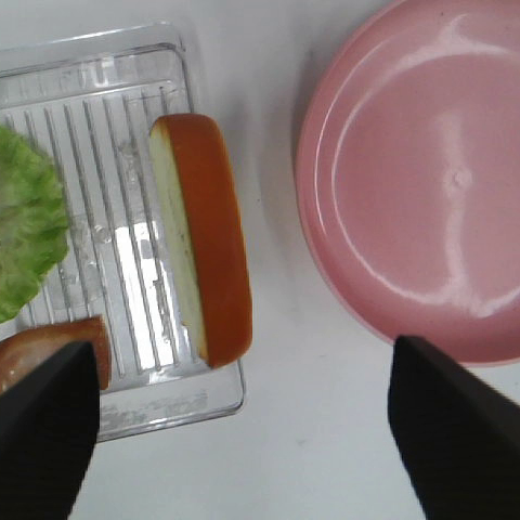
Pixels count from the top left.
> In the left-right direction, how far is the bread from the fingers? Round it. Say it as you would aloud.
Left: one centimetre.
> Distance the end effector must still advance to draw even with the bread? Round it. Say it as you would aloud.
Seven centimetres.
